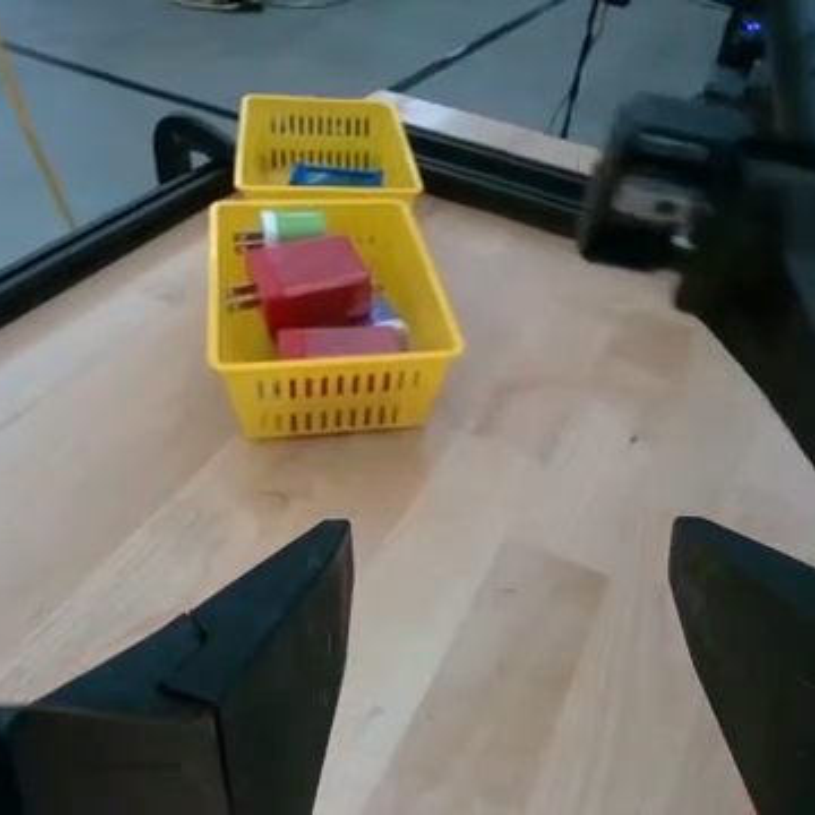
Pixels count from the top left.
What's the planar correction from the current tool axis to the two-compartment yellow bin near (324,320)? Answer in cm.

left 6.9 cm, down 2.6 cm

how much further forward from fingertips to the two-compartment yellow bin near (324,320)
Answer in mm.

267 mm

